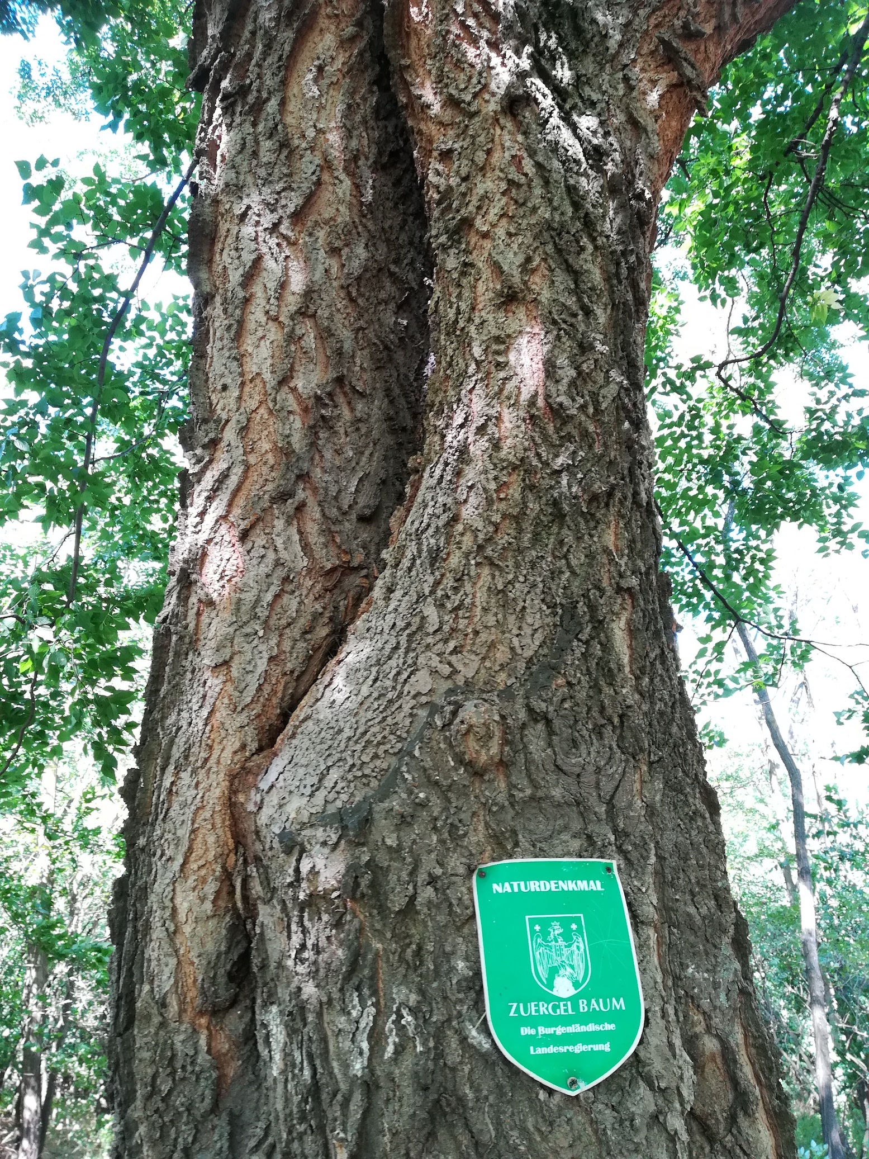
The z-distance from the camera to the white border on sign is 1.1 metres.
distance from the white border on sign near column 483, row 966 to pixel column 245, row 676 is roughly 0.5 metres
Relative to the camera, pixel column 556, row 209 sits at a depth of 1.4 metres.
The camera sees pixel column 430, row 947 at a depth of 1.1 metres.
